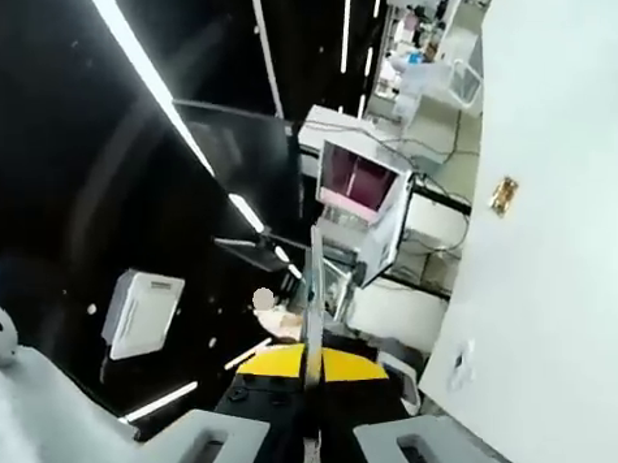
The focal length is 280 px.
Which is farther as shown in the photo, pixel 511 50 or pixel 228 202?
pixel 228 202

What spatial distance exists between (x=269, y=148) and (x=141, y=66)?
132.8 centimetres

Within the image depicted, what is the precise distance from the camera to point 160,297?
2.540 metres

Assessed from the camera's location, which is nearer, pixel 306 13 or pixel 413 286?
pixel 413 286

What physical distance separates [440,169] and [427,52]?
6.377ft

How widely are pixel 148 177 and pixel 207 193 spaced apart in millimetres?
928

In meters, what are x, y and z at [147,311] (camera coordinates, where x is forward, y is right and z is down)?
(2.397, -1.655, 0.834)

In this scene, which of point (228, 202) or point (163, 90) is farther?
point (228, 202)

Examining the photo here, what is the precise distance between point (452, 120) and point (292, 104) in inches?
96.67

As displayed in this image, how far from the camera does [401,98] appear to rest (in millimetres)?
2811

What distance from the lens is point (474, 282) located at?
0.375 meters

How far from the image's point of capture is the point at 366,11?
4.366 meters

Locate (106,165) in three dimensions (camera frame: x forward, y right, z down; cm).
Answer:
(167.4, -158.6, -49.6)

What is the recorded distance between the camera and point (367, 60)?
5015mm

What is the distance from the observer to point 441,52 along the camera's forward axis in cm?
183.7

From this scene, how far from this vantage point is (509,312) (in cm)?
25.1

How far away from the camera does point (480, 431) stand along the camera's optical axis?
0.189 metres

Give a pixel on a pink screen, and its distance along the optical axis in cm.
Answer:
(361, 185), 78.8 cm
